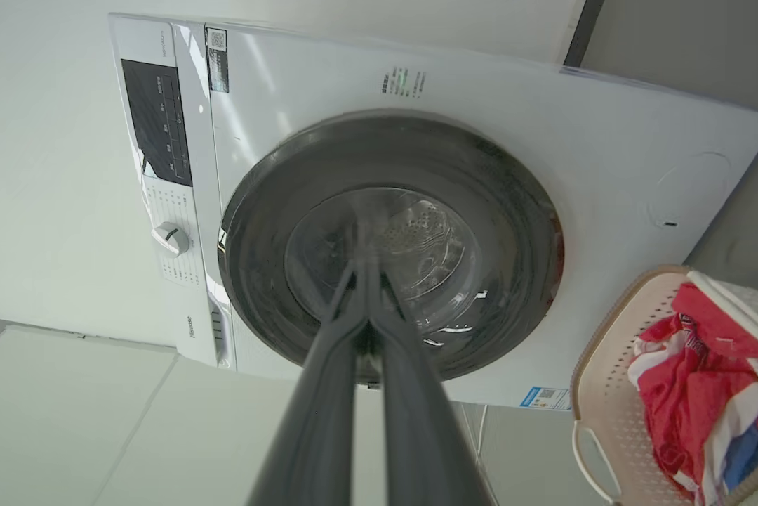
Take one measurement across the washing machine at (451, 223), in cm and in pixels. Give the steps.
Actual size ≈ 80.9 cm
Edges: (140, 185), (688, 253)
Apparent size = √((688 - 140)² + (253 - 185)²) = 552 px
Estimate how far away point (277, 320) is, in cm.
57.6
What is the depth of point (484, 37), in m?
0.88
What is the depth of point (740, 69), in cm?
48.1
